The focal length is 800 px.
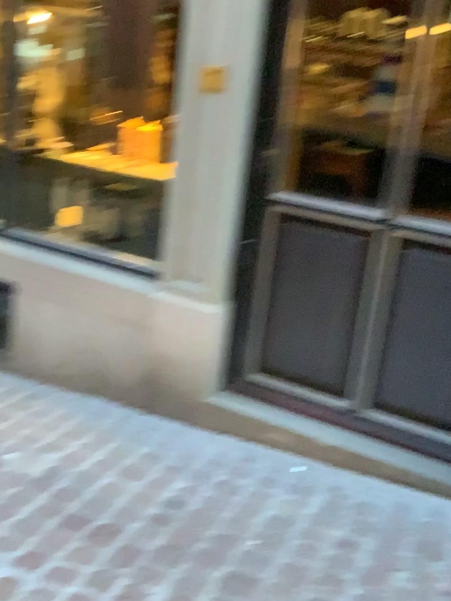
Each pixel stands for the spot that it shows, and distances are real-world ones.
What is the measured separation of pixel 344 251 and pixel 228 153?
0.51 meters

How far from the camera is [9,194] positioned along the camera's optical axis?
3484mm

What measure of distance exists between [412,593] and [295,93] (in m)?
1.55

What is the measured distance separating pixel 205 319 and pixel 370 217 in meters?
0.68

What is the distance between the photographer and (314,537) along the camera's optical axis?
2.27 m

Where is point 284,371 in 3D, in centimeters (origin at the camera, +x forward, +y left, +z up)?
(288, -21, -25)

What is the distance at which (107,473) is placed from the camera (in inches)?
101

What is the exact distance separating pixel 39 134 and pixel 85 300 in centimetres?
98

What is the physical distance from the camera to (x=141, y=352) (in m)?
3.02

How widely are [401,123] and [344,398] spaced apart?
95 centimetres

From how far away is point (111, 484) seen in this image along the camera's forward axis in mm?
2507

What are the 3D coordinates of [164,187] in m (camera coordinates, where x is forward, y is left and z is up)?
(2.95, 0.23, 0.42)

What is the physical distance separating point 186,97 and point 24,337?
48.5 inches

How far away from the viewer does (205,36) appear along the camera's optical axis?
8.64 feet

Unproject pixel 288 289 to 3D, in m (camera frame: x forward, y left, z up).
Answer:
(2.81, -0.22, 0.04)

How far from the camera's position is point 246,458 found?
2.74m

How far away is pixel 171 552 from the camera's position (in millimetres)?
2170

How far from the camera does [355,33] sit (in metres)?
2.51
